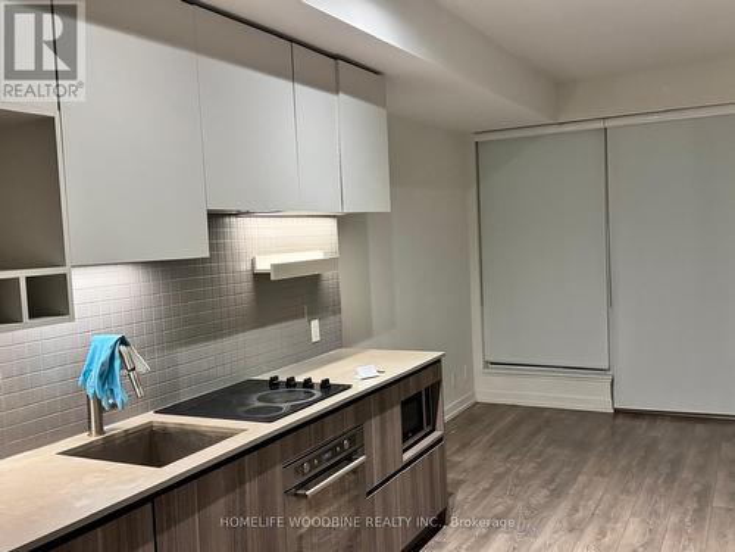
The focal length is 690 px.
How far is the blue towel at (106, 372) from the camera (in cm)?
217.0
